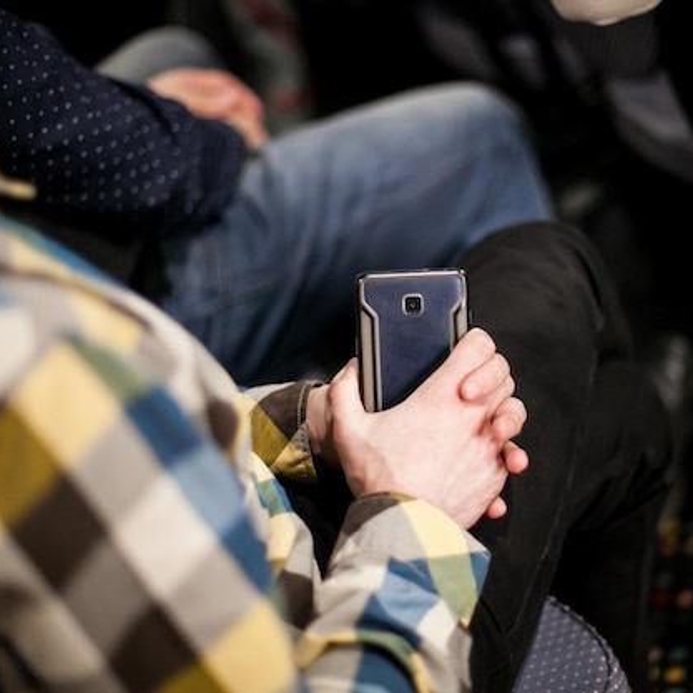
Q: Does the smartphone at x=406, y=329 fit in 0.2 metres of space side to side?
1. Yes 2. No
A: 1
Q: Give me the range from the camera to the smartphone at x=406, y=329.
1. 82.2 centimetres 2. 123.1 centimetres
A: 2
